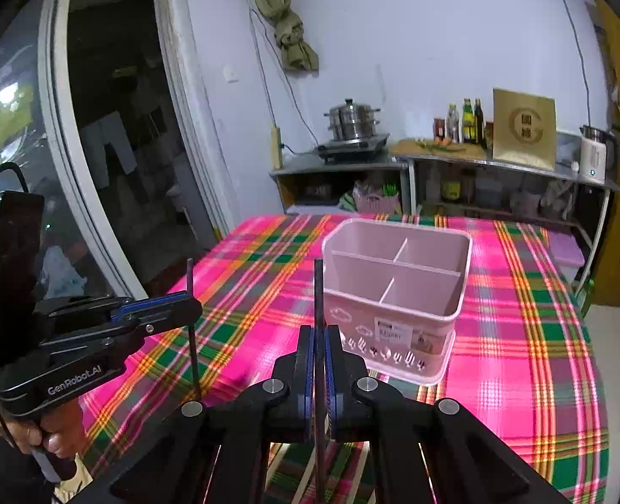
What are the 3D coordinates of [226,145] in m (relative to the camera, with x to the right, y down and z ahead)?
(-0.395, -0.508, 1.122)

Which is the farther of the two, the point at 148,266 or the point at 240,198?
the point at 148,266

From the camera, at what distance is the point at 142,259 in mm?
2515

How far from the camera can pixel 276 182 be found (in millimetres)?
1435

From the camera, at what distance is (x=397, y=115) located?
1.32 metres

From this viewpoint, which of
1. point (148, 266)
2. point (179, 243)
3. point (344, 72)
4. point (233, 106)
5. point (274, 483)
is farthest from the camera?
point (179, 243)

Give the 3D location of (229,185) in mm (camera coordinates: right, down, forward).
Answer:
(-392, -328, 1206)

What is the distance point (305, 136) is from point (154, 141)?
2.07m

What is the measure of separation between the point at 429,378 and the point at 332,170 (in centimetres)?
110.0

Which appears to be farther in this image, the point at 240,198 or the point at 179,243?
the point at 179,243

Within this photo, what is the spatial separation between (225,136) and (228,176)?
19.8 centimetres

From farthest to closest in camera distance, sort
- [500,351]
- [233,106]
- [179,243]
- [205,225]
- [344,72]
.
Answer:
1. [179,243]
2. [205,225]
3. [344,72]
4. [233,106]
5. [500,351]

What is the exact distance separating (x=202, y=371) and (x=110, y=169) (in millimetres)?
2732

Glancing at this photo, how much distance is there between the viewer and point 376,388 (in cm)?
7.4

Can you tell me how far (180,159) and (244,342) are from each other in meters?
1.75

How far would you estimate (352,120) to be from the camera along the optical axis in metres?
1.18

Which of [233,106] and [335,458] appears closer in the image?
[335,458]

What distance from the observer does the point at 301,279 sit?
458 millimetres

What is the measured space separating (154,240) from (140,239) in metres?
0.19

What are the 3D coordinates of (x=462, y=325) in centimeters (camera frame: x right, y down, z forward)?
(20.1, 9.5, 29.2)

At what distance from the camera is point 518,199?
1.06 metres

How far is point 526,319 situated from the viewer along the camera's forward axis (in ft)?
0.85

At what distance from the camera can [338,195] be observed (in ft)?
4.67
